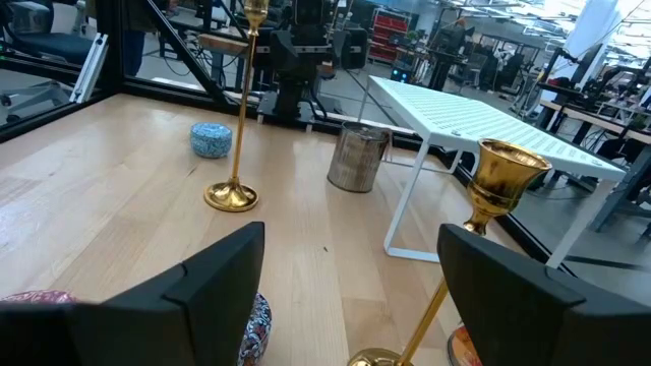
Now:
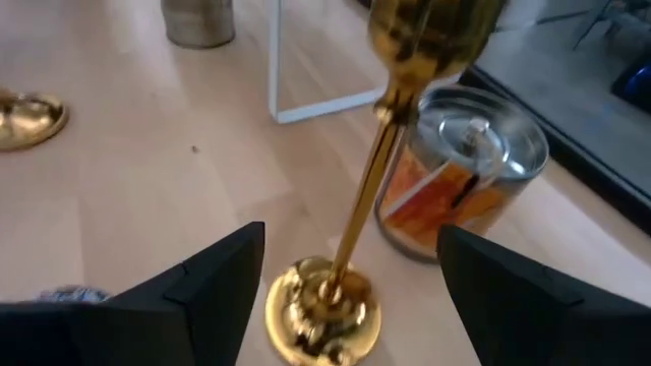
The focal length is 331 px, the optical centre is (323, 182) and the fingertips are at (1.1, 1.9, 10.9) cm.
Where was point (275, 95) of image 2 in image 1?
[391, 235]
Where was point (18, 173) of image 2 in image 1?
[221, 223]
